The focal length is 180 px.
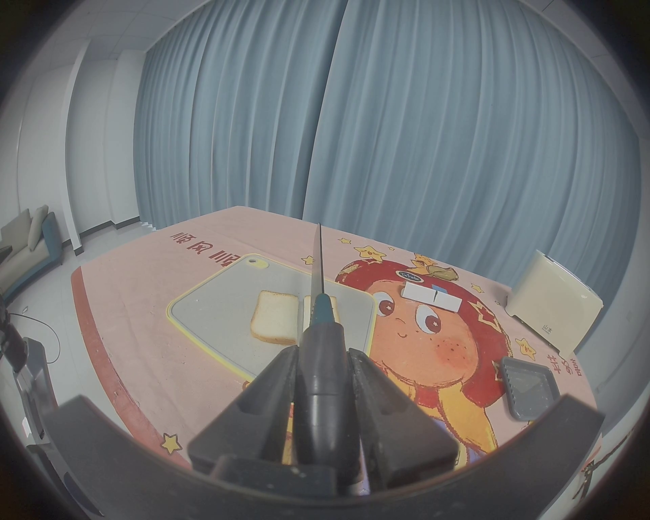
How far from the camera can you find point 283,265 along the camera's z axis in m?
0.32

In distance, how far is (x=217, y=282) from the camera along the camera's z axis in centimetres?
24.8

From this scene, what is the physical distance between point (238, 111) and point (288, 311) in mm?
1431

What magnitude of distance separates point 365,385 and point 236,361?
0.497 ft

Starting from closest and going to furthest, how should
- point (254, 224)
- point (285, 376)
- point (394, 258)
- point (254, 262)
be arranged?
point (285, 376) < point (254, 262) < point (394, 258) < point (254, 224)

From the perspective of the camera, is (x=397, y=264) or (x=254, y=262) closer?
(x=254, y=262)

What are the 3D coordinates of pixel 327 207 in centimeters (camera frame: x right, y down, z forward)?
(1.6, -31.7, 102.9)

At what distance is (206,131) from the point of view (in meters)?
1.08

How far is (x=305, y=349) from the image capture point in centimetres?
7.5

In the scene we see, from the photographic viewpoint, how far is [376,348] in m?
0.20

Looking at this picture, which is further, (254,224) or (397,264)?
(254,224)

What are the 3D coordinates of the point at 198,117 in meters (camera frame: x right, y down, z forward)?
(-1.071, -1.213, 1.029)

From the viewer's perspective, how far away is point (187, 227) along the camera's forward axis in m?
0.40

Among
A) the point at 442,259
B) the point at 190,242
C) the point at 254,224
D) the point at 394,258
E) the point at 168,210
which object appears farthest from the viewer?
the point at 168,210

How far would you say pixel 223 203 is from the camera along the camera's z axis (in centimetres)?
131.3

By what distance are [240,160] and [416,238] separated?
1302 mm

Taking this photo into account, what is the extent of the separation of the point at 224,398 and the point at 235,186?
1408 mm

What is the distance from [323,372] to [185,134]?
80.14 inches

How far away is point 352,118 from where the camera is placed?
776 millimetres

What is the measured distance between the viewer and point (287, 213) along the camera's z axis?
42.99 inches

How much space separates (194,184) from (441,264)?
1902 mm

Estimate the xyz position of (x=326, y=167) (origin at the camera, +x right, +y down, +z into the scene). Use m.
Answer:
(0.010, -0.522, 0.918)

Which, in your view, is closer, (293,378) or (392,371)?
(293,378)
